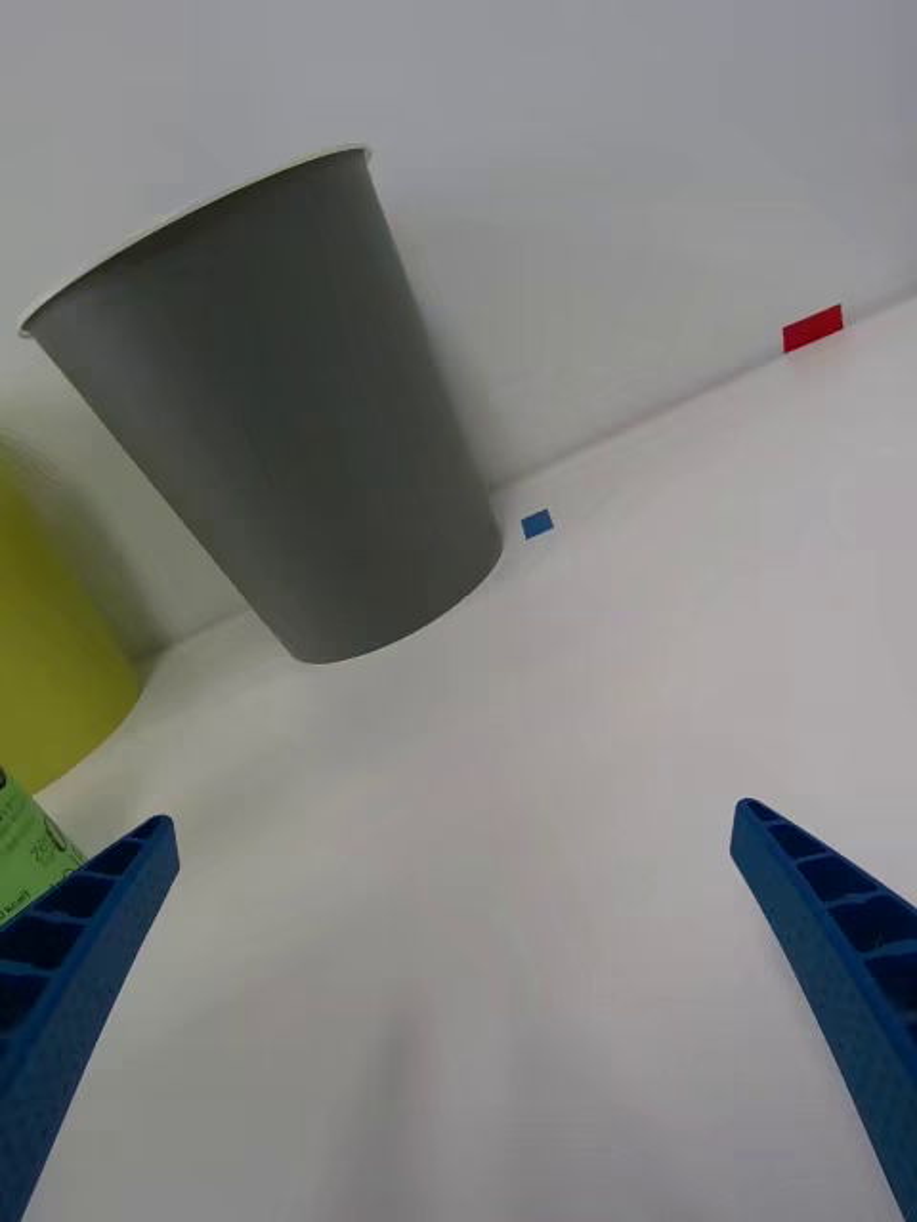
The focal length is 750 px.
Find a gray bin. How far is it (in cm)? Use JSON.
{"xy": [287, 422], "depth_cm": 36.0}
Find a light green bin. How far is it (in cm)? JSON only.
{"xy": [46, 650], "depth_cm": 46.2}
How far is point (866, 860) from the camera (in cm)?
18.5
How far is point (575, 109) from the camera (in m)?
0.476
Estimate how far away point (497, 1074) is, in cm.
18.1
